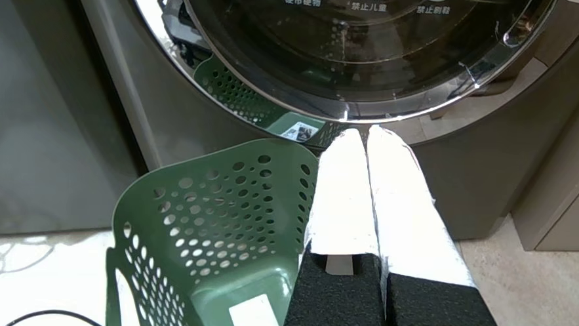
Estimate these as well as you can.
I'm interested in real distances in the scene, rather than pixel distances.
(1) I'd like to know the distance between the spot at pixel <488, 267> and the spot at pixel <442, 29>.
Solution: Approximately 52.2 centimeters.
(2) what is distance of the spot at pixel <560, 189> to the camera
Solution: Approximately 69.5 centimeters.
(3) i need the depth for the spot at pixel <132, 222>
Solution: Approximately 56.8 centimeters.
(4) How long would a straight line from the spot at pixel <373, 3> to the spot at pixel <111, 134> be?
Solution: Approximately 45.0 centimeters.
(5) Could you check if the spot at pixel <442, 29> is closer to the camera than 69 centimeters?
Solution: Yes.
(6) farther from camera: the spot at pixel <373, 3> than the spot at pixel <488, 267>?
Solution: No.
(7) Less than 75 centimeters from the camera: is that where the spot at pixel <196, 45> is?
Solution: Yes.
(8) The spot at pixel <196, 45> and the spot at pixel <560, 189>: distance?
Solution: Approximately 63.2 centimeters.
